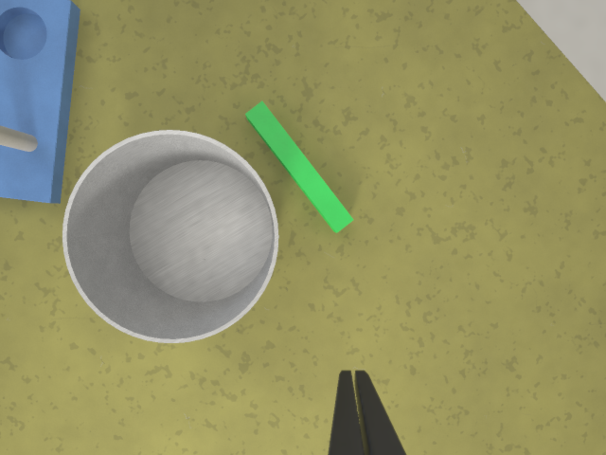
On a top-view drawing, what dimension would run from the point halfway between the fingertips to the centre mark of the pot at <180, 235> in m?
0.09 meters.
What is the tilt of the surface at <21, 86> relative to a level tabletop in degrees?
0°.
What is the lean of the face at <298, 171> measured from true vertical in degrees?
89°.
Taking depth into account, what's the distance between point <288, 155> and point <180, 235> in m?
0.11 meters.
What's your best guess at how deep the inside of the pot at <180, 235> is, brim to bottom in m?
0.08 meters.
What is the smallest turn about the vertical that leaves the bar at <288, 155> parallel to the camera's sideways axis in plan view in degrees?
52°.
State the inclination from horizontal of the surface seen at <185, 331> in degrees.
88°.
